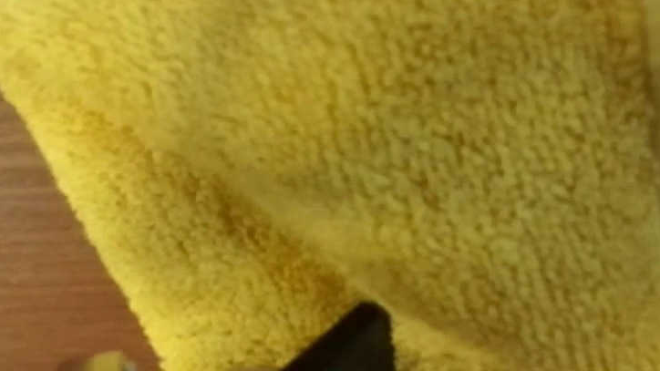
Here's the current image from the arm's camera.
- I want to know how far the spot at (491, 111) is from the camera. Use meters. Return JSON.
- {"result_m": 0.142}
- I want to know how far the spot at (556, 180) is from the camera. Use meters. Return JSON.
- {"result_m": 0.142}
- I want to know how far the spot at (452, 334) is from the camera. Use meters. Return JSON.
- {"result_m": 0.159}
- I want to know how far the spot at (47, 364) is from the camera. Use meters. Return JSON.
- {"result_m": 0.198}
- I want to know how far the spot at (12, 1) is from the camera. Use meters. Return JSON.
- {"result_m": 0.154}
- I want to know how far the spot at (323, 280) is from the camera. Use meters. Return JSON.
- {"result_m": 0.165}
